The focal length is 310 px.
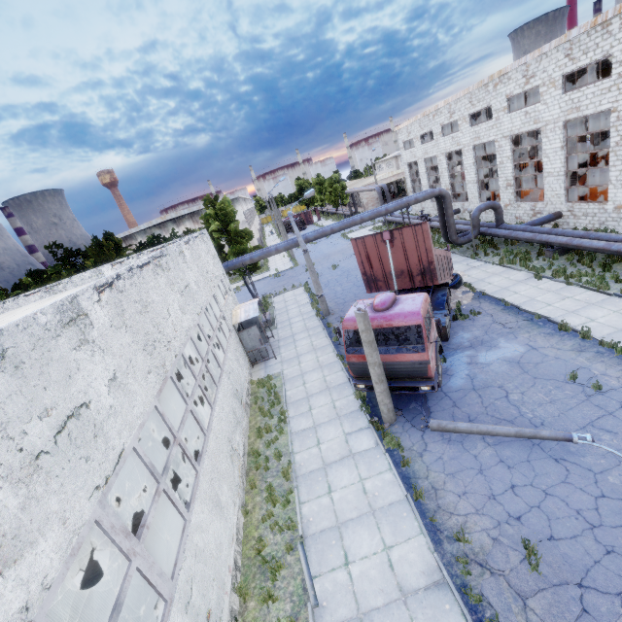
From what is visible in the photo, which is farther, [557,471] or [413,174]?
[413,174]

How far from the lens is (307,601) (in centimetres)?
716

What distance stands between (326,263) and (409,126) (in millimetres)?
19381

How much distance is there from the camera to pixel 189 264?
13469mm

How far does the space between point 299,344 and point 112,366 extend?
13308 mm

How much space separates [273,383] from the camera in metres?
15.5

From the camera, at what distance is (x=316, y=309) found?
76.4 feet

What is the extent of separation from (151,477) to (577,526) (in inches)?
361

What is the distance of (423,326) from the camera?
9.87 m

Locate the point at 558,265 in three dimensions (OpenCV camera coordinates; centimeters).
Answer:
(1315, -240, 1653)

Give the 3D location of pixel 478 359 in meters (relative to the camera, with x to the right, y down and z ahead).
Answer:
(6.84, 1.96, 12.68)

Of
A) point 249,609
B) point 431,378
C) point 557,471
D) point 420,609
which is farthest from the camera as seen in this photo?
point 431,378

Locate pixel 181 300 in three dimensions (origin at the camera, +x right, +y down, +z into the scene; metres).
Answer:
(-4.61, -0.36, 11.04)

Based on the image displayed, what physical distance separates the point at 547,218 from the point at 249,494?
25.2m

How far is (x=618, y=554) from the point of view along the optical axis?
6203mm

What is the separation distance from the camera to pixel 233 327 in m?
17.2

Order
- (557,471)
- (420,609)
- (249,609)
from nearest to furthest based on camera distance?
(420,609), (249,609), (557,471)

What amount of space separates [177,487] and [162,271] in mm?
7911

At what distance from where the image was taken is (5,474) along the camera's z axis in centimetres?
360

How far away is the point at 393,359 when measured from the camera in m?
10.4

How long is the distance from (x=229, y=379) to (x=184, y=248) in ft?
19.9

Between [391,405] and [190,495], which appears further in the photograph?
[391,405]

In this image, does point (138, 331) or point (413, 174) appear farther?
point (413, 174)
